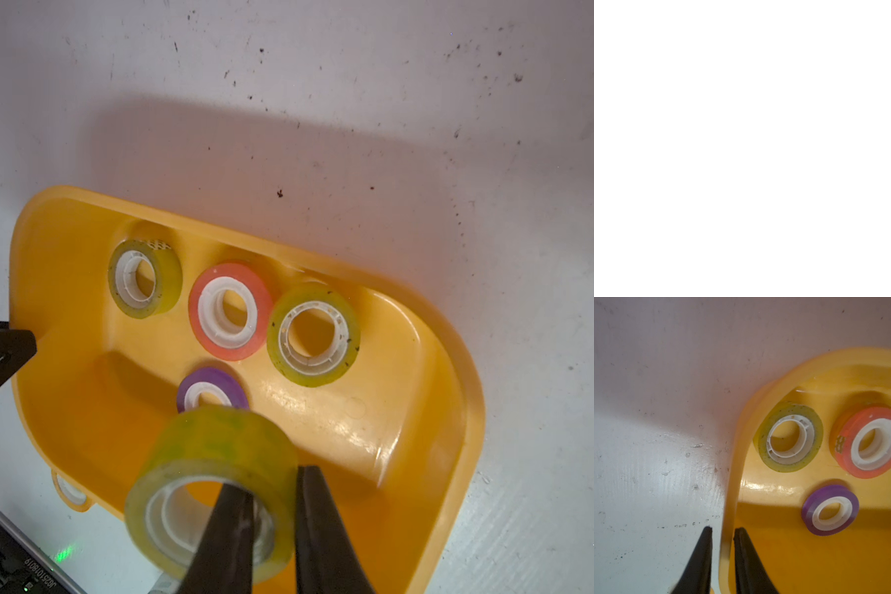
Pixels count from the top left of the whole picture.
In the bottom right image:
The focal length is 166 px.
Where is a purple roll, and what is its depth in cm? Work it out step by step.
Position in the image: (809, 510)
Endpoints: (805, 523), (855, 495)
Span in the image = sqrt((855 - 805)^2 + (523 - 495)^2) = 57 px
Real span ≈ 5.4 cm
Depth = focal length * real span / span in the image = 166 * 5.4 / 57 = 15.7 cm
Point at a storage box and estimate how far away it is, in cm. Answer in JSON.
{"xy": [726, 553], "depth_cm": 8.4}
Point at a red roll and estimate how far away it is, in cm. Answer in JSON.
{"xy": [845, 451], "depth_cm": 13.2}
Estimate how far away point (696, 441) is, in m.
0.138
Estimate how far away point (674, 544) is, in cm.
17.4
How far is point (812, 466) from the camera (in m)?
0.152
